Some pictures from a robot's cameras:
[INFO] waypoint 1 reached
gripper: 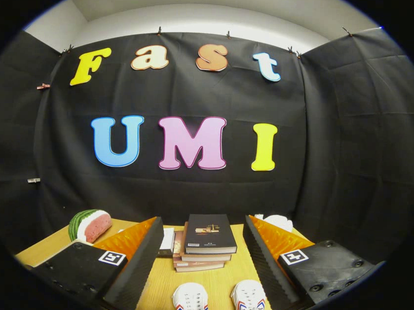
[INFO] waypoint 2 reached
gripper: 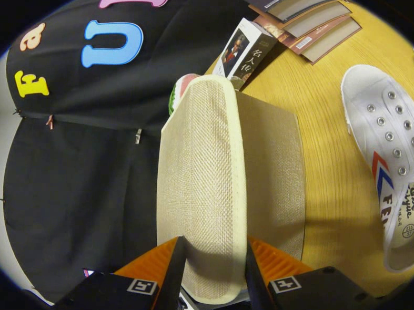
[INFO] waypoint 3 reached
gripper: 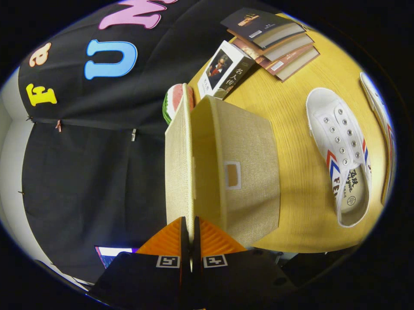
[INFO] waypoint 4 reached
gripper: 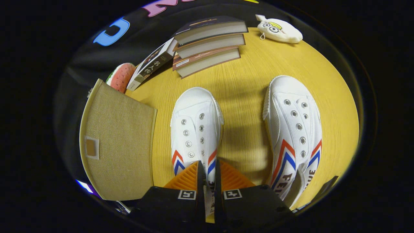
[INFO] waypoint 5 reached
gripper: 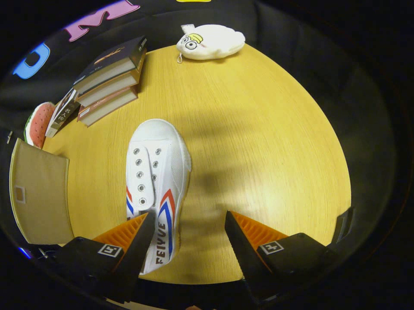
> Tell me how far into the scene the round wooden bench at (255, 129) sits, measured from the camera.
23.0 cm
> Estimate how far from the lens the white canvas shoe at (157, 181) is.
15.8 cm
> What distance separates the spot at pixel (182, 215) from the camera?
19.5 cm
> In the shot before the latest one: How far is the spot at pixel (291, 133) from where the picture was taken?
9.4 cm
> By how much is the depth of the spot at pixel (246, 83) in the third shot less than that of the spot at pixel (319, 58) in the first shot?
52.4 cm
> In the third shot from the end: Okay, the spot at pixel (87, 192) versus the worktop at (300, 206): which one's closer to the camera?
the worktop at (300, 206)
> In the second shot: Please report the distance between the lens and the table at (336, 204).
17.8 cm
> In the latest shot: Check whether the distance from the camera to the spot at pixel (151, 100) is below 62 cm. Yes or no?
yes
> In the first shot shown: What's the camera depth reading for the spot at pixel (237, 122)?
93.4 cm
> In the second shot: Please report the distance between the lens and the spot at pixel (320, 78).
21.2 cm
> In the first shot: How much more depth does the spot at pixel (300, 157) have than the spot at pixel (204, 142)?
14.6 cm
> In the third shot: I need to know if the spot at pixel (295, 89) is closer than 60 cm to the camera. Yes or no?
yes
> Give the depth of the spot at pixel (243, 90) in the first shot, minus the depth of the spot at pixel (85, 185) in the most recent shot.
71.3 cm
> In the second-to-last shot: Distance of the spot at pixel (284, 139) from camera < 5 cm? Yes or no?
no
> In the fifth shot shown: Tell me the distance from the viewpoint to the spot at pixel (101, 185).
22.1 cm
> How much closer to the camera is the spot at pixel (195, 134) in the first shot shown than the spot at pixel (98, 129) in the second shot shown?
19.6 cm
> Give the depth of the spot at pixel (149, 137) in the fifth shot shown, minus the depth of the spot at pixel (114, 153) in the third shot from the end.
-80.7 cm
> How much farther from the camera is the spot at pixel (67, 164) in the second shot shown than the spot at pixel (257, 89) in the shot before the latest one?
72.5 cm
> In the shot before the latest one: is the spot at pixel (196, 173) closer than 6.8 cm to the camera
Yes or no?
no
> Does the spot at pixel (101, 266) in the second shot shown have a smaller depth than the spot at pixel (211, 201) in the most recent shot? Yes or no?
no
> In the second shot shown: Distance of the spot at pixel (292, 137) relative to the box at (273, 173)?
8.5 cm
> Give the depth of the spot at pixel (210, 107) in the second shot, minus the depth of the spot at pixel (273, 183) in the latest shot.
-4.8 cm
